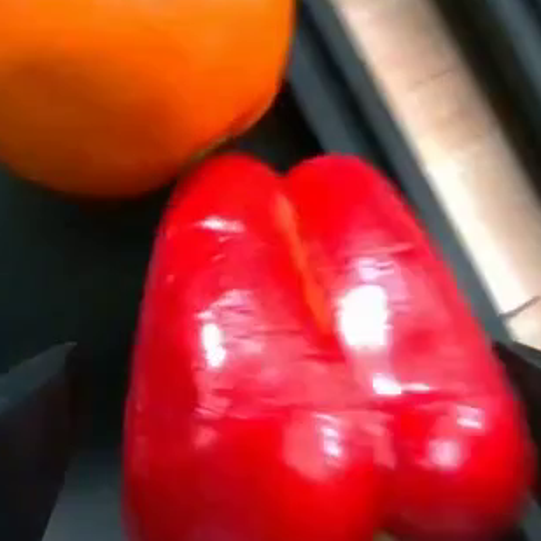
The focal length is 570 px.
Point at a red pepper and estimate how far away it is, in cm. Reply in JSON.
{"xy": [328, 433], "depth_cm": 7.6}
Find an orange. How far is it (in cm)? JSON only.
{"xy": [98, 58], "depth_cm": 8.6}
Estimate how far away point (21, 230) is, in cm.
14.6
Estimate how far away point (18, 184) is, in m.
0.147
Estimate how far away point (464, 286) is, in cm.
13.1
